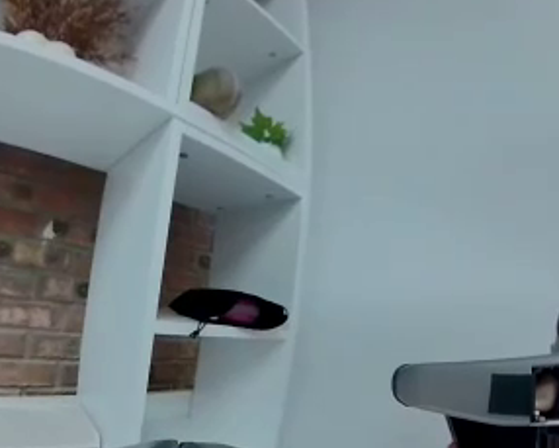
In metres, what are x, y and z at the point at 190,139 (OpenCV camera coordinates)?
(-0.107, -0.110, 0.369)

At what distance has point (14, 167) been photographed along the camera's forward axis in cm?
40.3

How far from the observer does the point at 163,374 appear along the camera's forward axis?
595 millimetres

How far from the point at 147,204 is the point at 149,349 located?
175 mm

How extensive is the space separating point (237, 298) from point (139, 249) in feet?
0.511

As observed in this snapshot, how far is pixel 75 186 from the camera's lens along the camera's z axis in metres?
0.497

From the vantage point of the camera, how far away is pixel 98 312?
14.09 inches

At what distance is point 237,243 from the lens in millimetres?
608

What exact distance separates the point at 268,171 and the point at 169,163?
0.597 ft

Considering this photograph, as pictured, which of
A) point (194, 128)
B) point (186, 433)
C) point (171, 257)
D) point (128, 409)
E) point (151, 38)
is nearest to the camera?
point (128, 409)

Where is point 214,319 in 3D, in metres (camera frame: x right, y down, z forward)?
(-0.082, 0.126, 0.370)

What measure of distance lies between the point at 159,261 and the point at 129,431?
20.2 cm

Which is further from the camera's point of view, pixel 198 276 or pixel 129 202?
pixel 198 276

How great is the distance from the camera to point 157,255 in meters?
0.301

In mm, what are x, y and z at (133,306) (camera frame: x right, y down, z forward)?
(-162, 91, 296)

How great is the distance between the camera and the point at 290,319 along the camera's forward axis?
48.7cm

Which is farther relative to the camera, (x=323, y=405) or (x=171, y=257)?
(x=171, y=257)

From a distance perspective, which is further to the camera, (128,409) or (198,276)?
(198,276)

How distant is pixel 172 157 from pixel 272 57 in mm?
450

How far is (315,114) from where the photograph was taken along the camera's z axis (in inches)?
25.78

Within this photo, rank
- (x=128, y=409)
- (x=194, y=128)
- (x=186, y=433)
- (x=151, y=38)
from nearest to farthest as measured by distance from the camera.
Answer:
(x=128, y=409), (x=194, y=128), (x=151, y=38), (x=186, y=433)

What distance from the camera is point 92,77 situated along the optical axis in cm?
26.6

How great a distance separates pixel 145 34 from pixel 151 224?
1.202 ft
